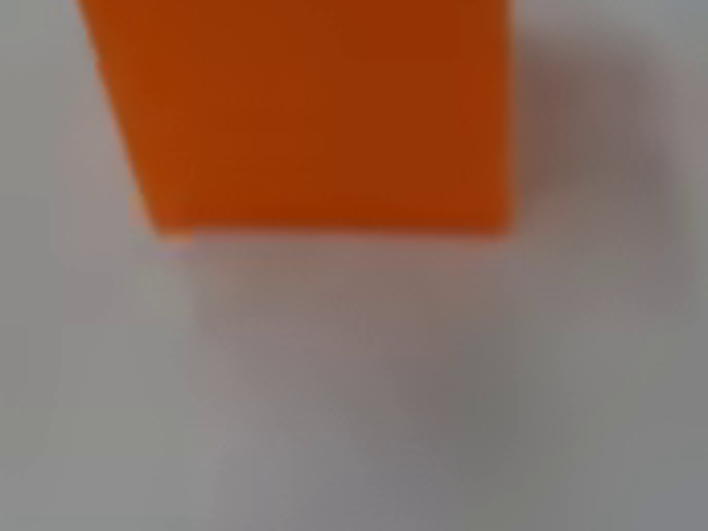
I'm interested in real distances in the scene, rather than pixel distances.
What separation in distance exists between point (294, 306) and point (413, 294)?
13 mm

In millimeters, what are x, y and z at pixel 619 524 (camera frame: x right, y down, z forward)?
(23, 23, 110)

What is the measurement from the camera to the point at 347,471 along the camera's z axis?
0.117 metres

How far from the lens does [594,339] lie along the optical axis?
0.126 metres

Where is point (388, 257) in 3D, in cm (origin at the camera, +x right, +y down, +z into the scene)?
(0.4, -0.1, 13.7)

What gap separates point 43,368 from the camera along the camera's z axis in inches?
5.08

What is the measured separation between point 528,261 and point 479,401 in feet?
0.066

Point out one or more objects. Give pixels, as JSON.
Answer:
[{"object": "cube", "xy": [294, 18]}]

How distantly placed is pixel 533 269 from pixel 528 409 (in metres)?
0.019

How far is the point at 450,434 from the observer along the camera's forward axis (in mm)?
119

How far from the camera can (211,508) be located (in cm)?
11.5

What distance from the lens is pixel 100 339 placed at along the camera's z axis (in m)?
0.131

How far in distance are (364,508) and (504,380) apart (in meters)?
0.020

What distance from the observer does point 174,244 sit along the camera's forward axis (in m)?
0.141

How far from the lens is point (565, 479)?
0.114 meters
